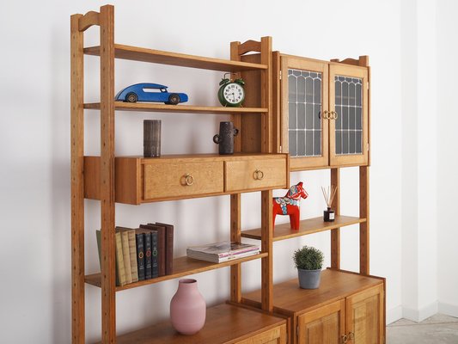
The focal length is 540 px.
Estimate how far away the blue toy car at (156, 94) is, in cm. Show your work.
Opposite edges: (116, 94), (188, 99)
Real size ≈ 30.9 cm
Apparent size = √((188 - 116)² + (99 - 94)²) = 72 px
Distance = focal length · real size / apparent size = 540 · 30.9 / 72 = 231.8 cm
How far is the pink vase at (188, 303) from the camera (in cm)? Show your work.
Opposite edges: (188, 278), (188, 334)
Real size ≈ 24.9 cm
Apparent size = 334 - 278 = 56 px
Distance = focal length · real size / apparent size = 540 · 24.9 / 56 = 240.1 cm
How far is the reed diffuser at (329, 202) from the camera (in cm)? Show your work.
Opposite edges: (328, 187), (330, 222)
Real size ≈ 22.4 cm
Apparent size = √((330 - 328)² + (222 - 187)²) = 35 px
Distance = focal length · real size / apparent size = 540 · 22.4 / 35 = 345.6 cm
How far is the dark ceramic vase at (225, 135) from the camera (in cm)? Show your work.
Opposite edges: (225, 121), (225, 154)
Real size ≈ 16.0 cm
Apparent size = 154 - 121 = 33 px
Distance = focal length · real size / apparent size = 540 · 16.0 / 33 = 261.8 cm
